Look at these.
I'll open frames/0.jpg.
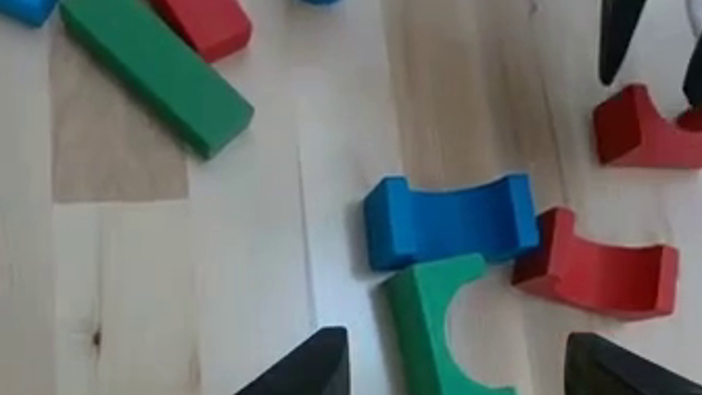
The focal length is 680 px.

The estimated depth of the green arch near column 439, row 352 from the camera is 23.4 cm.
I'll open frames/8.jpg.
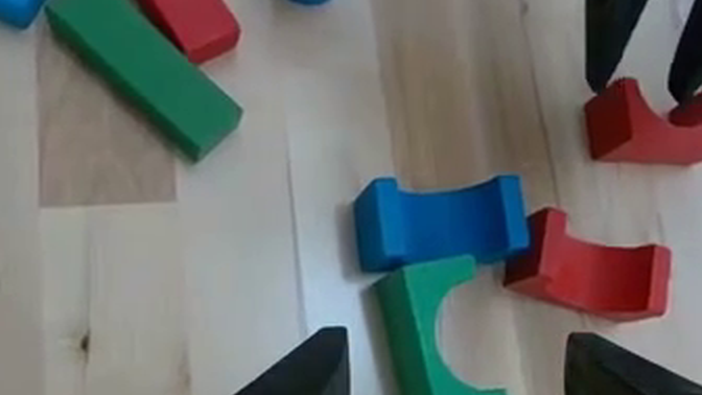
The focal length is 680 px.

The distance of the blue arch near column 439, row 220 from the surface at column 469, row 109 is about 6.1 cm.
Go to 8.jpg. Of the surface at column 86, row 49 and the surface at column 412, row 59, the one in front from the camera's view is the surface at column 86, row 49.
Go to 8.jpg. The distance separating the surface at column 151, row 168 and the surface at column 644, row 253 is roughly 20.1 cm.
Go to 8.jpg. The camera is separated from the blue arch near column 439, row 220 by 26.9 cm.
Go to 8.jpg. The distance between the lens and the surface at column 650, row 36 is 34.4 cm.
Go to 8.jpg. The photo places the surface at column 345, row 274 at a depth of 26.4 cm.
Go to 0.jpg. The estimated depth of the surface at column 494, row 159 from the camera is 29.7 cm.
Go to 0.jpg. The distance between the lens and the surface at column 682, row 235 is 31.2 cm.
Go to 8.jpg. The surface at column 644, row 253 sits 27.4 cm from the camera.
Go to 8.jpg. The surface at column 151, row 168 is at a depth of 25.8 cm.
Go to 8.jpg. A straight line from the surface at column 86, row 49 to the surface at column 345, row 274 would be 12.5 cm long.
